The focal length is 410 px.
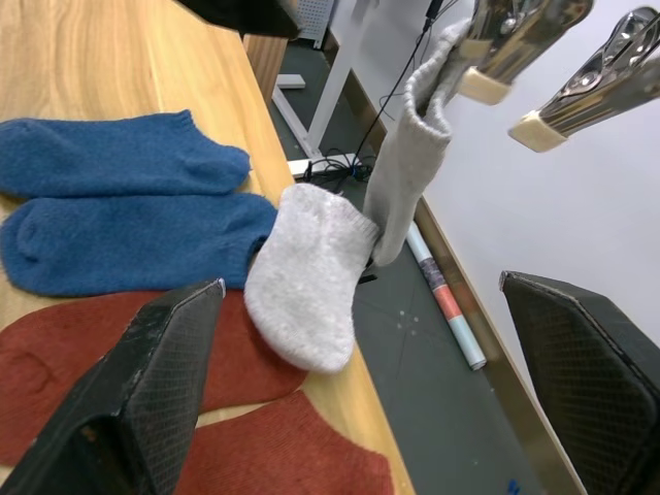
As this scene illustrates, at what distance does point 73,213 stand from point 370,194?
20.6cm

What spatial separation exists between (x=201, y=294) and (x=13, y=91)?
0.340 metres

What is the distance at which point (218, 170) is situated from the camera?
31.7 centimetres

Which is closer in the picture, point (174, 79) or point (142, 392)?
point (142, 392)

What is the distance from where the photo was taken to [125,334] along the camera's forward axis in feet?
0.228

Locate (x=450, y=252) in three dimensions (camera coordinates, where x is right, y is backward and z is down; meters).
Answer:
(0.348, -1.189, 0.025)

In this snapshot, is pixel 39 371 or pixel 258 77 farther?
pixel 258 77

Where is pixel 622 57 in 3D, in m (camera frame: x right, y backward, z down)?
(0.093, -0.128, -0.060)

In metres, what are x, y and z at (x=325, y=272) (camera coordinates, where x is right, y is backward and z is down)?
(-0.005, -0.292, 0.021)

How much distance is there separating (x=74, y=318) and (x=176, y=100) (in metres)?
0.232

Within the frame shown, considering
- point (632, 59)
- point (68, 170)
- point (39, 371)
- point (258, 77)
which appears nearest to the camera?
point (632, 59)

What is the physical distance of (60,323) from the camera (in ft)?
0.692

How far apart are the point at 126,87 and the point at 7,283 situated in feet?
0.688

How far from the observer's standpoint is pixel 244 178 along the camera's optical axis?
324 mm

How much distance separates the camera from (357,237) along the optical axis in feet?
1.040

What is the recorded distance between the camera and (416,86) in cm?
19.8

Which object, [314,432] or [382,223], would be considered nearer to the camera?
[314,432]

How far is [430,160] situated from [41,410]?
0.224 m

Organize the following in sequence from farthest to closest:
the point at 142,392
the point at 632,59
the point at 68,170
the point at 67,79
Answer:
the point at 67,79 > the point at 68,170 > the point at 632,59 > the point at 142,392

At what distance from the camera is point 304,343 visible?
0.239m

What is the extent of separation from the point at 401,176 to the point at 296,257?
9.8 centimetres

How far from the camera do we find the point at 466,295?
1138mm

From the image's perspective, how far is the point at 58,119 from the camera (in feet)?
1.018
